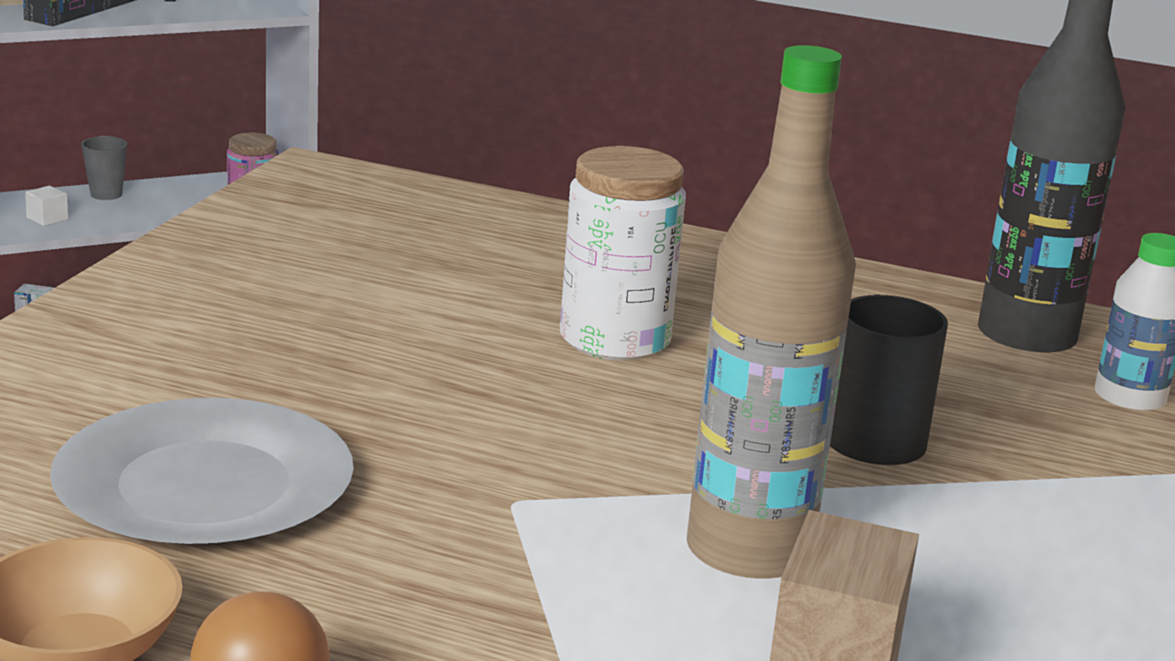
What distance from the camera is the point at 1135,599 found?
1058mm

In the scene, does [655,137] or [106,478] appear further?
[655,137]

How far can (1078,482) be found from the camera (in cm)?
118.3

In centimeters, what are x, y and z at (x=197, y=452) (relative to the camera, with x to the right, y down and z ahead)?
(-24.1, 7.6, 112.7)

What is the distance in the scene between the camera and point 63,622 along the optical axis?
95.3 cm

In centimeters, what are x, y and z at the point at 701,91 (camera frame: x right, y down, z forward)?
(29.4, -61.9, 470.0)

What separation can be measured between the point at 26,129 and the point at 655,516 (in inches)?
128.99

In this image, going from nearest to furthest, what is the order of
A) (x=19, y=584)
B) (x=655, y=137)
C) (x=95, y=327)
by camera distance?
(x=19, y=584), (x=95, y=327), (x=655, y=137)

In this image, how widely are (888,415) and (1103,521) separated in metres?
0.148

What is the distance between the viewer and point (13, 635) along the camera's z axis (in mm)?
934

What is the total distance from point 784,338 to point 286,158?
2.507 feet

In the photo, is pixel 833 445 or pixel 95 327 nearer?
pixel 833 445

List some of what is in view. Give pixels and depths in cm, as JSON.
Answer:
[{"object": "jar", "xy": [622, 252], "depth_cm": 125.8}, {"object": "bottle", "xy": [1141, 330], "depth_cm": 126.5}]

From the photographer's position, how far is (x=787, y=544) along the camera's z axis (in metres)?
1.043

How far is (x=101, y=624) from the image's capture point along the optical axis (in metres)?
0.954

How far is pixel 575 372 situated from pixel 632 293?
0.224ft

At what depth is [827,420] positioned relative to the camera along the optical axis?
1023mm

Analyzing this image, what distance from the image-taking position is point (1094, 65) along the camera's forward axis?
1.288m
